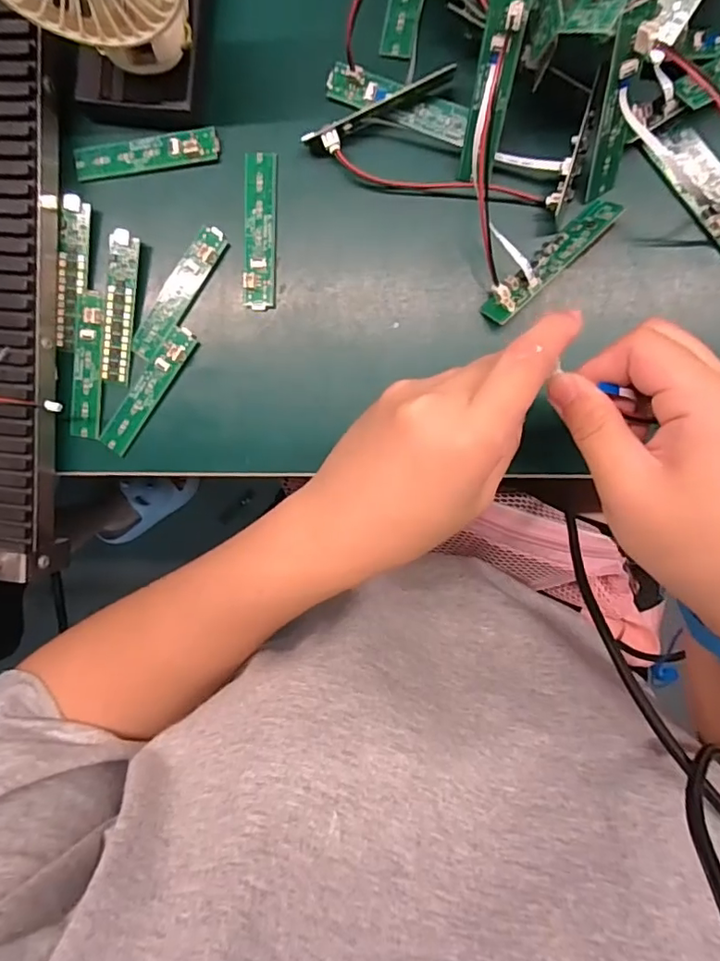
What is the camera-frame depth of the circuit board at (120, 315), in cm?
31.3
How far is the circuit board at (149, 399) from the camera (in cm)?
31.8
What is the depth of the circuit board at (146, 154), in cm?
30.4
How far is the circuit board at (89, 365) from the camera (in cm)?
31.6
